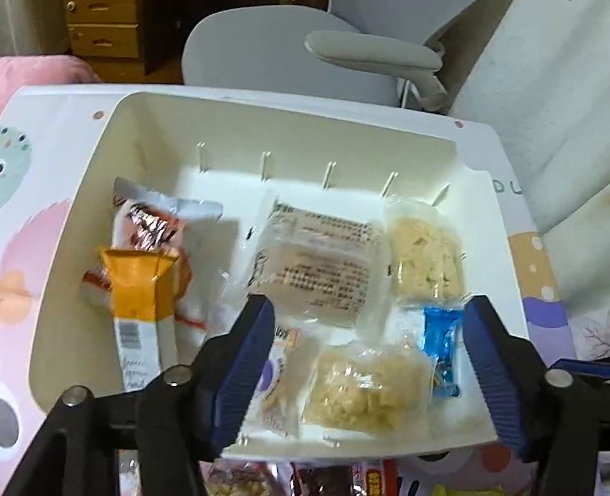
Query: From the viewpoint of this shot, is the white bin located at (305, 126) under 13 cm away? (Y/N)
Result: N
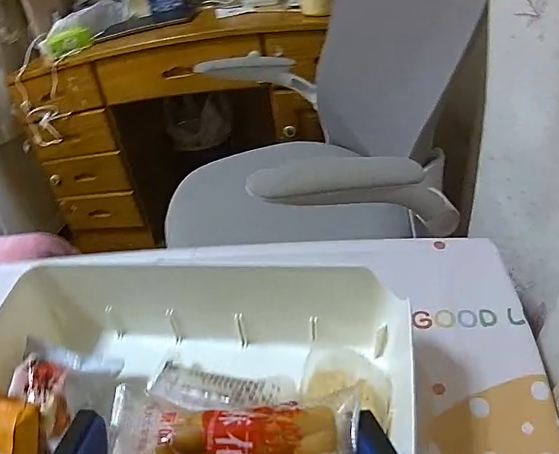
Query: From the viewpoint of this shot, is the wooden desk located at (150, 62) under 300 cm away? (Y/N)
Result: Y
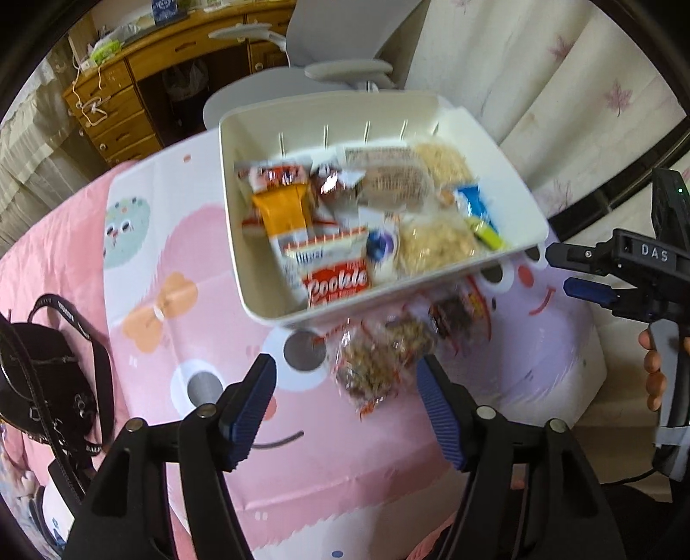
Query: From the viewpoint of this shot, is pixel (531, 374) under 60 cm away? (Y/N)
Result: Y
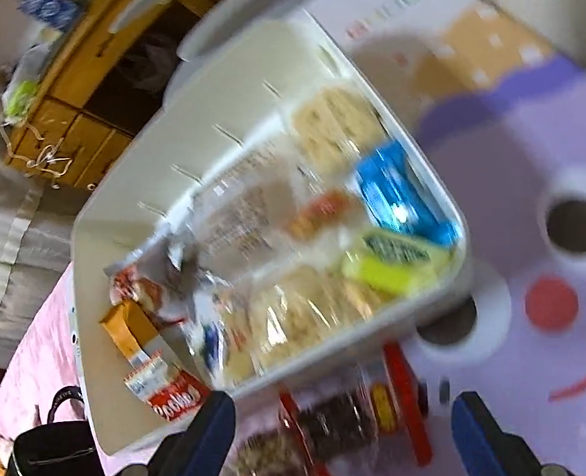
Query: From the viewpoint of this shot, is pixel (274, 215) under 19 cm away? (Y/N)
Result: N
